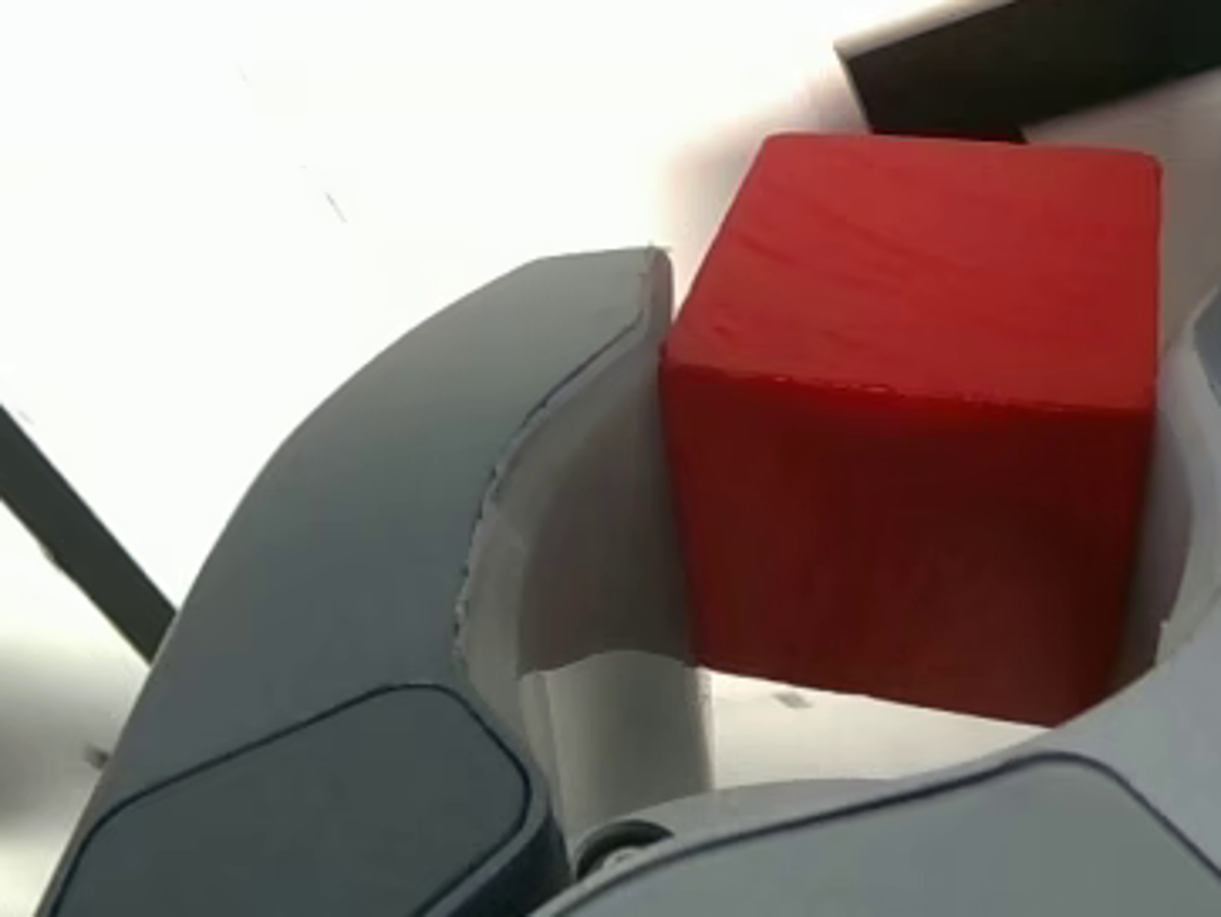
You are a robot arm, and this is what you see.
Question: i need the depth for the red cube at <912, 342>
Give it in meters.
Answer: Roughly 0.105 meters.

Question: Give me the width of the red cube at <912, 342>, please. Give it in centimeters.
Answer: Roughly 3.7 centimeters.

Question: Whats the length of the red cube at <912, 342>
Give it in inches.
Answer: Roughly 2.1 inches.

